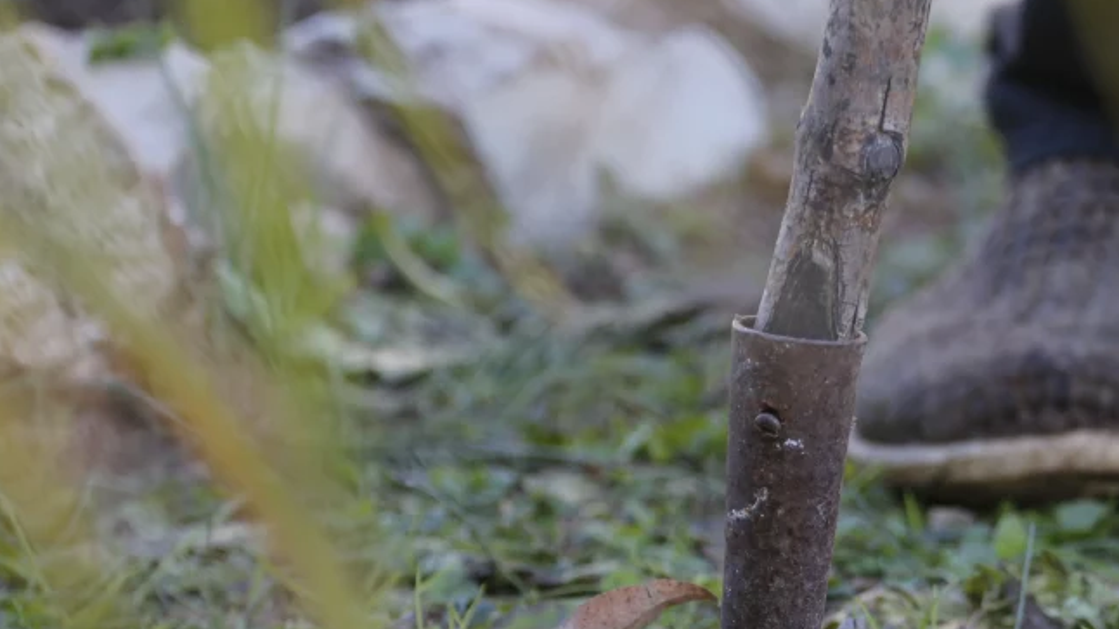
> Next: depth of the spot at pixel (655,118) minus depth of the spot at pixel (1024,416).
~2.1 ft
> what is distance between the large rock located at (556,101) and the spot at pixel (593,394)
~1.4 ft
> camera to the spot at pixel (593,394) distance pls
~4.0 ft
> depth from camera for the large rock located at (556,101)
~5.3 ft
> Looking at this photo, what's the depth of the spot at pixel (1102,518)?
~3.4 ft
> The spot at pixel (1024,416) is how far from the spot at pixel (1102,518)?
~0.2 ft
